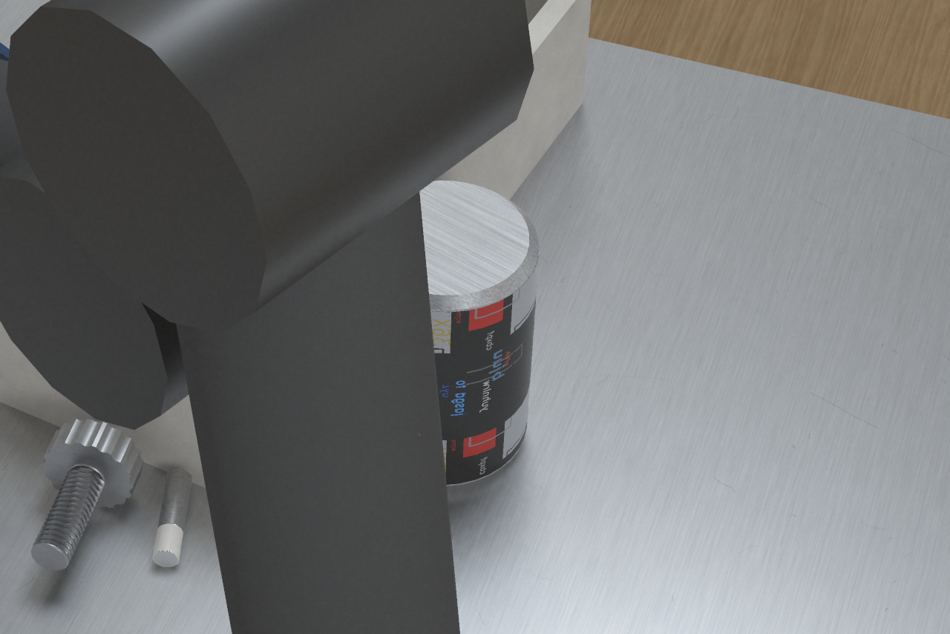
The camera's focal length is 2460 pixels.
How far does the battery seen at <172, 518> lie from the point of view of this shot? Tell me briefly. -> It's about 98.5 cm away.
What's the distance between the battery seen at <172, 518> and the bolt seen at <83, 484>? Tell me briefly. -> Best guess: 3.8 cm.
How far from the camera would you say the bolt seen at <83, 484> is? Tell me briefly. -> It's roughly 97.6 cm from the lens.
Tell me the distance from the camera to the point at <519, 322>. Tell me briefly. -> It's roughly 96.5 cm from the lens.
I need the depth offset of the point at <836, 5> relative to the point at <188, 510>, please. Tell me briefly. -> It's 147.3 cm deeper.
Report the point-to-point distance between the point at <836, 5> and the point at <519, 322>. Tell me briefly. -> It's about 158.2 cm.
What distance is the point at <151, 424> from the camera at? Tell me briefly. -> The camera is 100.0 cm from the point at <151, 424>.
